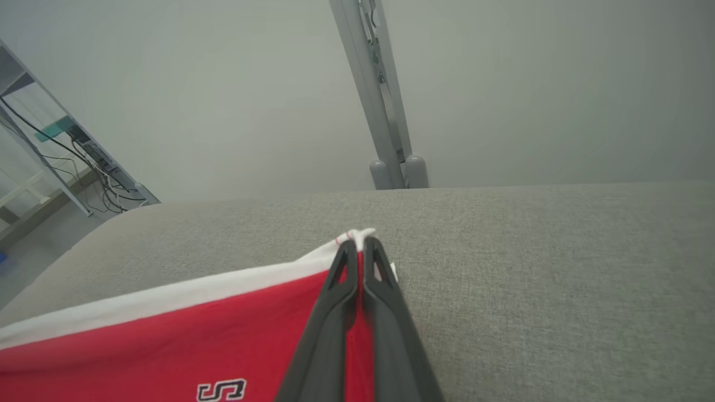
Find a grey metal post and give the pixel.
(380, 111)
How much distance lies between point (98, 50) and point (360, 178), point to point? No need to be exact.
694 millimeters.
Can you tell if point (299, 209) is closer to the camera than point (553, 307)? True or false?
False.
